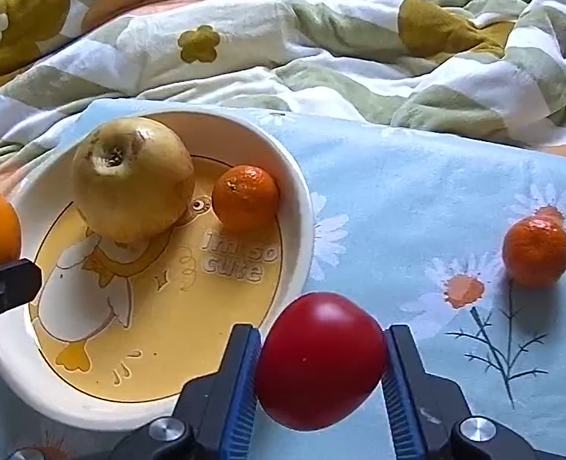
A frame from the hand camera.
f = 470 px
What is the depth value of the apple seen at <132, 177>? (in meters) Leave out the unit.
0.235
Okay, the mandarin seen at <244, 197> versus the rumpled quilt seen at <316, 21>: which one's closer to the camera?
mandarin
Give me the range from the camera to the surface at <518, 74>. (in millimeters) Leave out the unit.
471
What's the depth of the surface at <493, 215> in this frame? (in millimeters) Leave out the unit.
257
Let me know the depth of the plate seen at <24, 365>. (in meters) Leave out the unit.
0.220
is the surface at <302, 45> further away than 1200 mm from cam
no
